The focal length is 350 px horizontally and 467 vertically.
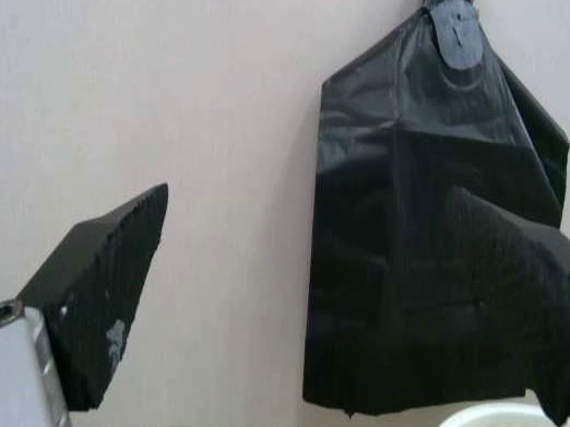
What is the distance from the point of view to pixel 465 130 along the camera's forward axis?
15.65 inches

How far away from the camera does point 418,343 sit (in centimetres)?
41.1

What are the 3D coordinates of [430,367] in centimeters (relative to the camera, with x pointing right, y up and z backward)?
(17.0, -13.4, -42.0)

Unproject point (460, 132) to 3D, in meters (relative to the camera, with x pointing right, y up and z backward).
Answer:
(0.195, 0.068, -0.396)

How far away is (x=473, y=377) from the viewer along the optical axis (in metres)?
0.440

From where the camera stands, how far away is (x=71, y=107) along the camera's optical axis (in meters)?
0.397

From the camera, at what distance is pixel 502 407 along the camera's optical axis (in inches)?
14.20

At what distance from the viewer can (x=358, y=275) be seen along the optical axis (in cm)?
38.9

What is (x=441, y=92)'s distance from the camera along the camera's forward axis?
0.393 m

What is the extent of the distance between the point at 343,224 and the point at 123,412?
0.337 m

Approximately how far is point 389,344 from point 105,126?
375 millimetres

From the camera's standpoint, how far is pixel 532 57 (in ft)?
1.561

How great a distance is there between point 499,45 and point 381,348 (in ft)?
1.104

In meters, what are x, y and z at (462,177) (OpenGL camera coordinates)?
(0.199, 0.030, -0.399)

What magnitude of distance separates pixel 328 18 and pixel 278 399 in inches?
14.84

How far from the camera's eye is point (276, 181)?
0.446 metres

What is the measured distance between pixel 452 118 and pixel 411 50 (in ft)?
0.239

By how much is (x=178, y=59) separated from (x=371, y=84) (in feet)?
0.733
